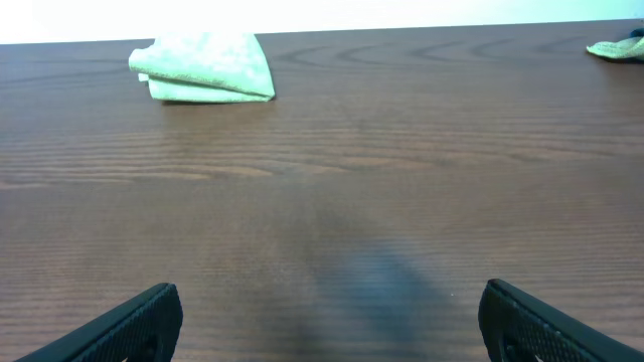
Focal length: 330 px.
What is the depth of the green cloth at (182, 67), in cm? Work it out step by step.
True size ≈ 15.2 cm
Endpoints: (130, 67), (268, 67)
Size in the image = 268 - 130 = 138 px
Distance from the camera = focal length * true size / size in the image = 330 * 15.2 / 138 = 36.3 cm
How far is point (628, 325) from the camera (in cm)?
21.5
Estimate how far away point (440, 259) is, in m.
0.252
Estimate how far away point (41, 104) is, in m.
0.422
